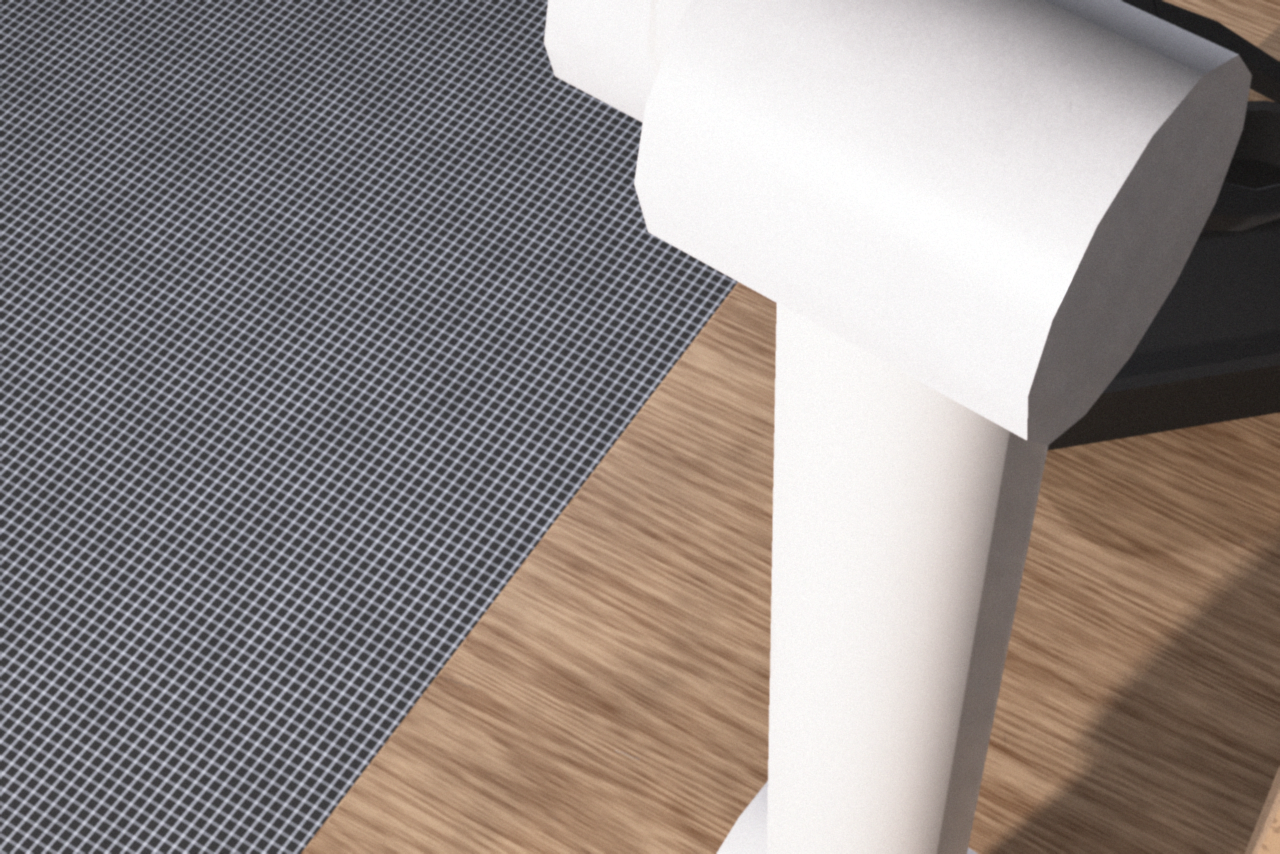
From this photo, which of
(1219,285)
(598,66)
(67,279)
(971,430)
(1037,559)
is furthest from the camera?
(67,279)

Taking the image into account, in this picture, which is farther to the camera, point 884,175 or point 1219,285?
point 1219,285

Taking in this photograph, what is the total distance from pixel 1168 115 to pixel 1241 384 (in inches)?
27.40

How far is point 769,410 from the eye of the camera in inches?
42.40

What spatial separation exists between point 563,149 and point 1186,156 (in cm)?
208.9

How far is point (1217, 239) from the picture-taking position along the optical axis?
3.727ft

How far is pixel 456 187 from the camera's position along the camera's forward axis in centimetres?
243.5

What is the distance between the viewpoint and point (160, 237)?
2.396 m

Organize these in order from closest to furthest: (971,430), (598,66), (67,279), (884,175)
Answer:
1. (884,175)
2. (971,430)
3. (598,66)
4. (67,279)

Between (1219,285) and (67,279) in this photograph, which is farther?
(67,279)

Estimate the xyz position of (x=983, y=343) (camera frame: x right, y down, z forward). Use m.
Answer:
(0.062, -0.015, 0.393)

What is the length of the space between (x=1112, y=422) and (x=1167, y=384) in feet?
0.109

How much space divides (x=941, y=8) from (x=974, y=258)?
4.7 cm

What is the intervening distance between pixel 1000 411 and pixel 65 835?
1705 mm

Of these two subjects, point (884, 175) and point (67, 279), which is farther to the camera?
point (67, 279)

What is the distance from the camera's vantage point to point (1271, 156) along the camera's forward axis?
1164 mm

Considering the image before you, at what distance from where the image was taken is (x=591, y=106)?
2.508 meters

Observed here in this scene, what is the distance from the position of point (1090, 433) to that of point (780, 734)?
48.9 centimetres

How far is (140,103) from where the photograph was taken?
252.0 centimetres

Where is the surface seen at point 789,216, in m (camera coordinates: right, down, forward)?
(0.028, -0.039, 0.406)

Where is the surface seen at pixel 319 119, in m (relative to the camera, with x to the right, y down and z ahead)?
(-0.365, -0.350, 2.501)

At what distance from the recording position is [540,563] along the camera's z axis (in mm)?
1025

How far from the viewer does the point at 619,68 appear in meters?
0.669
